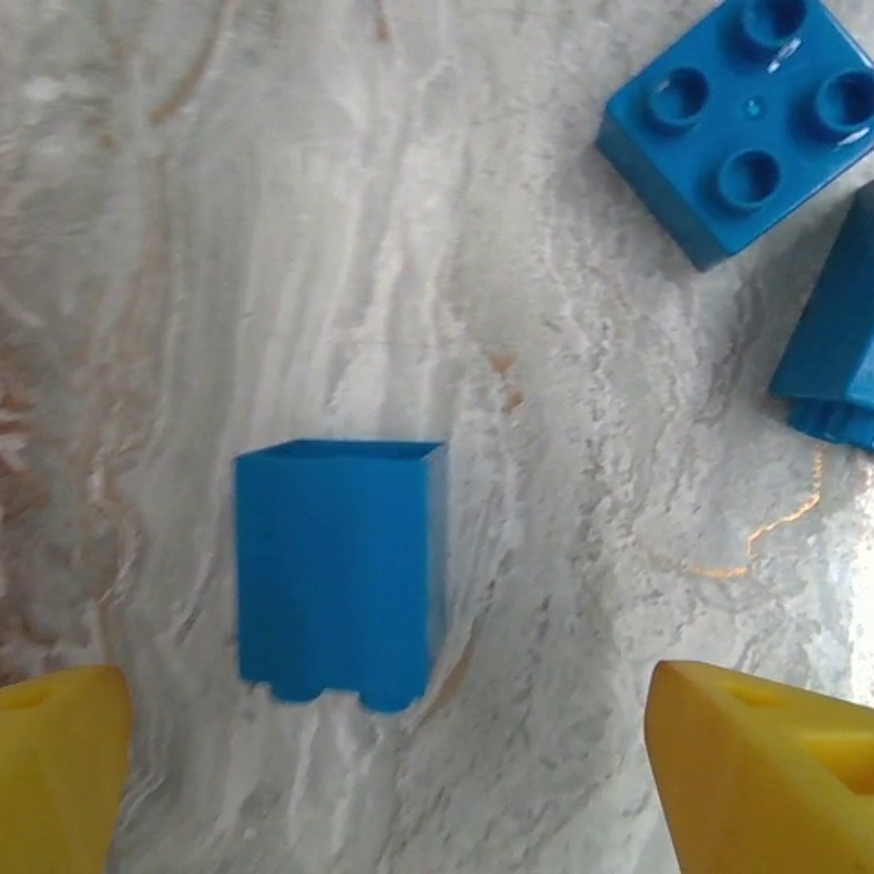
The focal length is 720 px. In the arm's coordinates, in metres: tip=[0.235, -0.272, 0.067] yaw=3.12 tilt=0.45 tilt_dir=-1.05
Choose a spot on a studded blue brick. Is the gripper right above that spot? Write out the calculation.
Studded blue brick: at (749, 113)
Where the gripper would land: (417, 651)
Error right in the image ≈ 0.049 m
Error up in the image ≈ 0.082 m
Image right, in the arm's axes = (cos(yaw), sin(yaw)) = (cos(3.12), sin(3.12)) = (-1.000, 0.022)
Image up, in the arm's axes = (-sin(yaw), cos(yaw)) = (-0.022, -1.000)
Move = error right × image right + error up × image up = 0.049 × (-1.000, 0.022) + 0.082 × (-0.022, -1.000) = (-0.051, -0.081) m
New position = tip + move = (0.235, -0.272) + (-0.051, -0.081) = (0.184, -0.353) m
Length of the move = √((-0.051)² + (-0.081)²) = 0.096 m
Lined up (within 0.02 m)? 0.096 ≥ 0.02, so no
